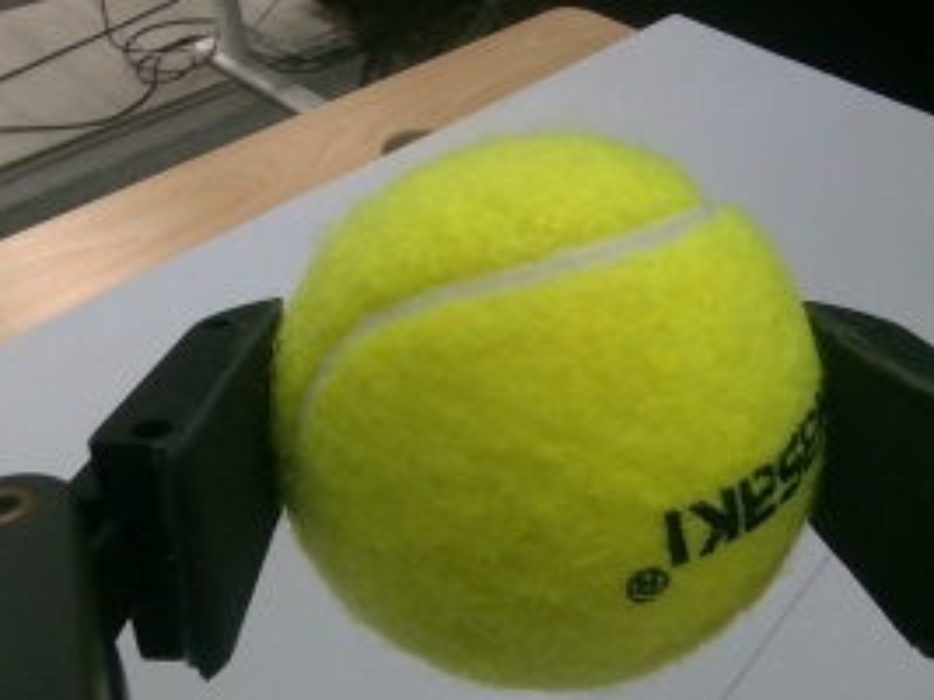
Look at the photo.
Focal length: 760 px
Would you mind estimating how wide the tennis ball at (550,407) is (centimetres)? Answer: 6.6 cm
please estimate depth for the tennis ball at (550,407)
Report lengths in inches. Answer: 3.1 in
